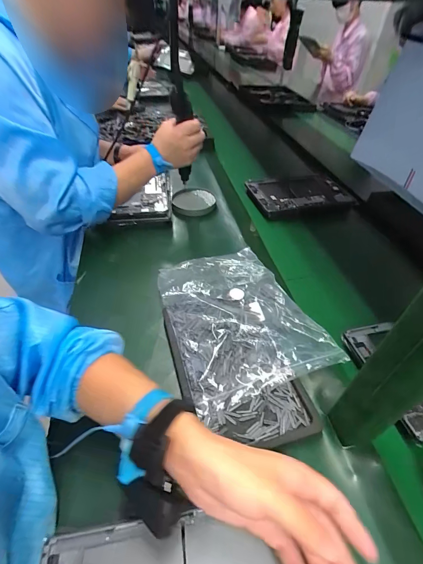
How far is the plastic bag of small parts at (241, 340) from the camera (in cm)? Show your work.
Opposite edges: (204, 257), (273, 388)
Actual size ≈ 23.8 cm
Size in the image = √((273 − 204)² + (388 − 257)²) = 148 px
Focal length ≈ 300 px
Distance from the camera = focal length × actual size ÷ size in the image = 300 × 23.8 ÷ 148 = 48.2 cm
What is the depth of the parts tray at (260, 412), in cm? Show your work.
Opposite edges: (168, 346), (322, 428)
Actual size ≈ 24.6 cm
Size in the image = √((322 − 168)² + (428 − 346)²) = 174 px
Distance from the camera = focal length × actual size ÷ size in the image = 300 × 24.6 ÷ 174 = 42.4 cm
